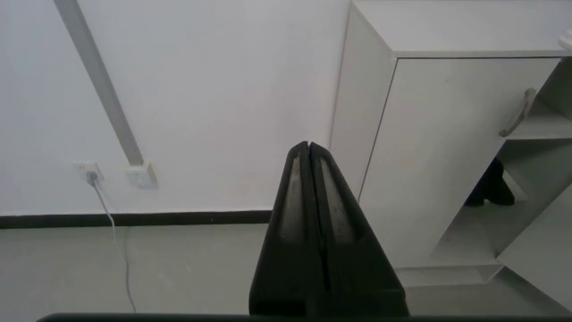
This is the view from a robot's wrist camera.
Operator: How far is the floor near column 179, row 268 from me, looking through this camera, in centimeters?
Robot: 111
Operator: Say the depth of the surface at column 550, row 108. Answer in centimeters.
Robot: 79
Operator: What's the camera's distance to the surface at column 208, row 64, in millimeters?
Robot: 784
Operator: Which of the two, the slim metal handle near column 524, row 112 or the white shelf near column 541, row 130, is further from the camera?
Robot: white shelf
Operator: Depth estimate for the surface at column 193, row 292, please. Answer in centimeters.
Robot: 106
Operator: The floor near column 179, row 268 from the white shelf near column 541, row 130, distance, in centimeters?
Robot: 120
